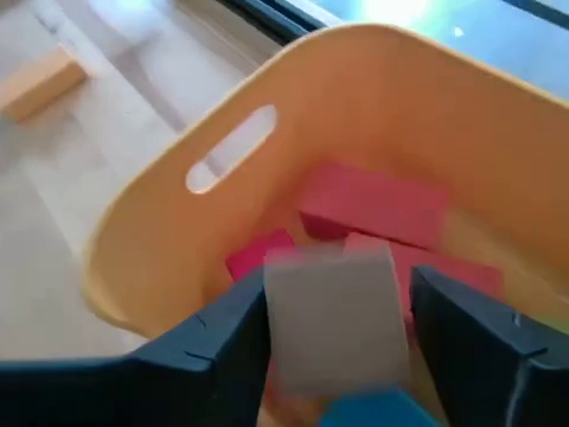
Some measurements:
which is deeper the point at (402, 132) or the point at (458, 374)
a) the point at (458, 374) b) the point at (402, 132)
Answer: b) the point at (402, 132)
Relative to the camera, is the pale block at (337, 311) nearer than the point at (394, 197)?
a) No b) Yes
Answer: b) Yes
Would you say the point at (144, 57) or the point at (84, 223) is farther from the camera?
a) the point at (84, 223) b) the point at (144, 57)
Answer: b) the point at (144, 57)
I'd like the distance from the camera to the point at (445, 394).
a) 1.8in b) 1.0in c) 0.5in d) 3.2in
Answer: d) 3.2in
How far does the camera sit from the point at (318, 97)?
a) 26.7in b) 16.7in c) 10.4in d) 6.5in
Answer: d) 6.5in
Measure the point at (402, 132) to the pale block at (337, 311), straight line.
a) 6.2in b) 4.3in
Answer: b) 4.3in
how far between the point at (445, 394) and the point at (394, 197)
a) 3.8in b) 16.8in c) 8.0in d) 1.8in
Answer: a) 3.8in
